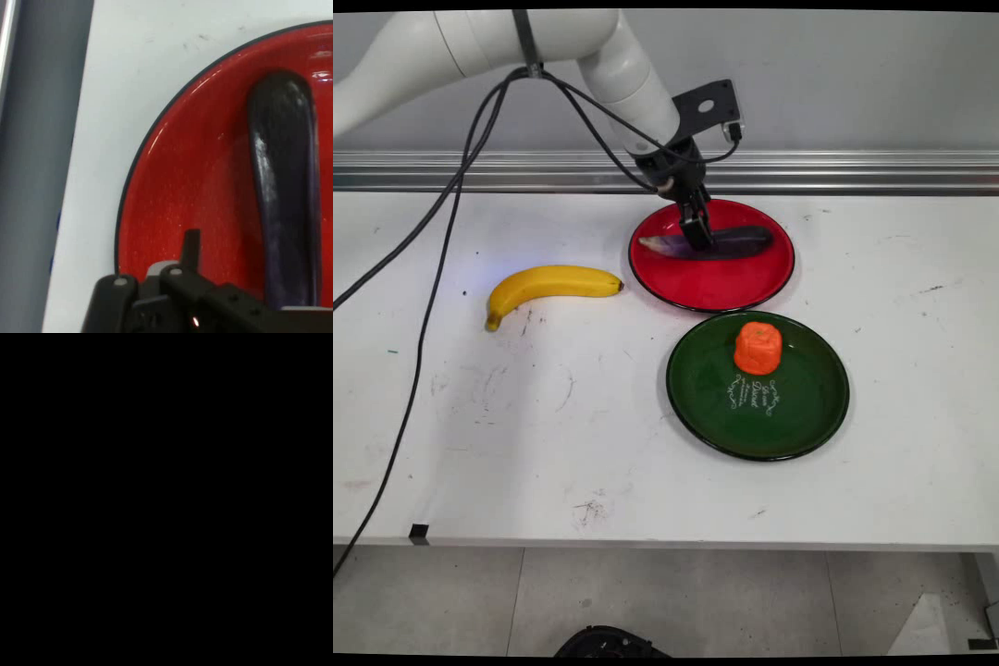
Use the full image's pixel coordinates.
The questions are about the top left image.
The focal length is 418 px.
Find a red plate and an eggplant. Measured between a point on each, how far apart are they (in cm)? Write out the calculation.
Red plate: at (180, 202), depth ≈ 24.9 cm
Eggplant: at (284, 173), depth ≈ 21.5 cm
Difference across the image ≈ 5.9 cm
Depth difference = 24.9 - 21.5 = 3.4 cm
Straight-line distance = sqrt(difference across the image^2 + depth difference^2) = sqrt(5.9^2 + 3.4^2) = 6.8 cm
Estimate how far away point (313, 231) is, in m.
0.211
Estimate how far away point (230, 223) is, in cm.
24.5
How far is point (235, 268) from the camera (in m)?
0.242
